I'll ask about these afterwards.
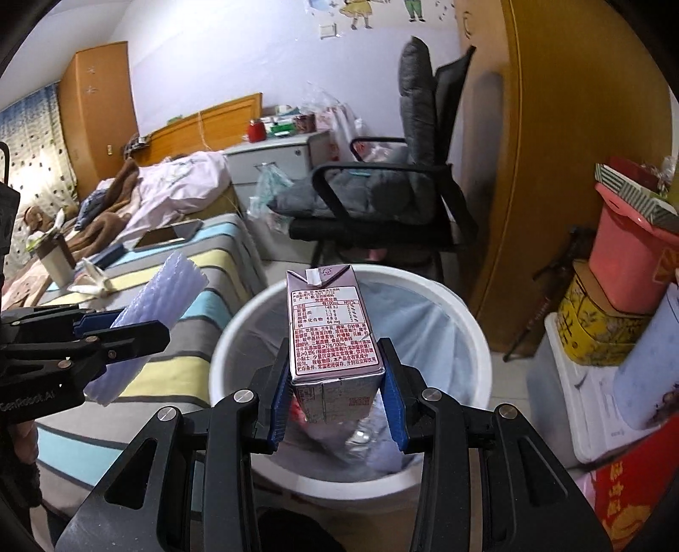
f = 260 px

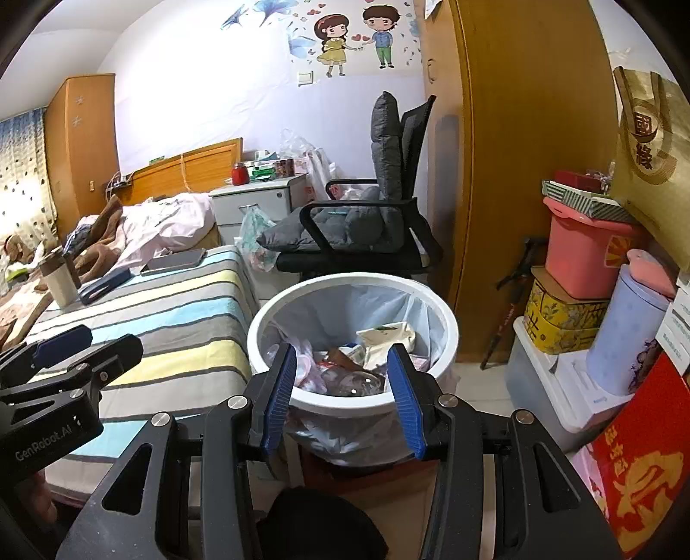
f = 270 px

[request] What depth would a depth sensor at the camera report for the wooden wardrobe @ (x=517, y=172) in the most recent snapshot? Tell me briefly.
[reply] Roughly 51.1 cm.
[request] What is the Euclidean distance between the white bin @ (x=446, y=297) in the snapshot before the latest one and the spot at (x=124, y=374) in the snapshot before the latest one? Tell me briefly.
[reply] About 28.1 cm, straight-line.
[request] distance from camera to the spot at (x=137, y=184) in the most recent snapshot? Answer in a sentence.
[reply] It's 153.2 cm away.
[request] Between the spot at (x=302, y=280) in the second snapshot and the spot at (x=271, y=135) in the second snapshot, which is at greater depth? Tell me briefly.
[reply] the spot at (x=271, y=135) in the second snapshot
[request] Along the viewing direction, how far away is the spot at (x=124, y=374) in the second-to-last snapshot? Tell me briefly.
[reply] 12.3 cm or so.
